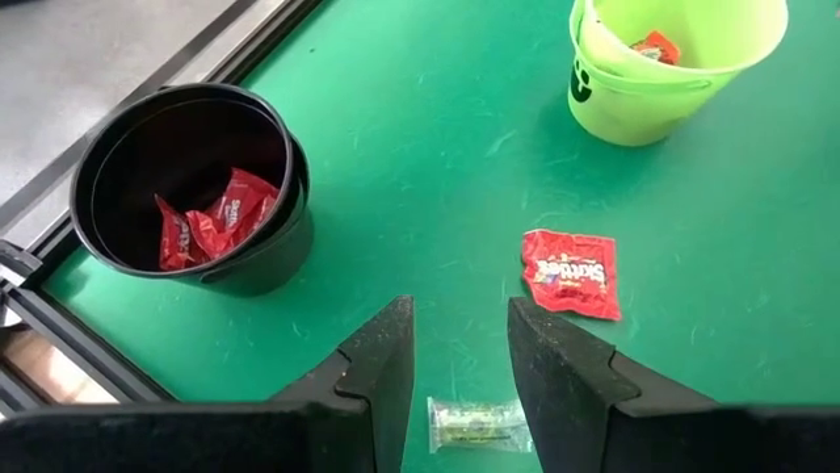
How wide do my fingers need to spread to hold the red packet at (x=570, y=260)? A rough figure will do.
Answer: About 8cm
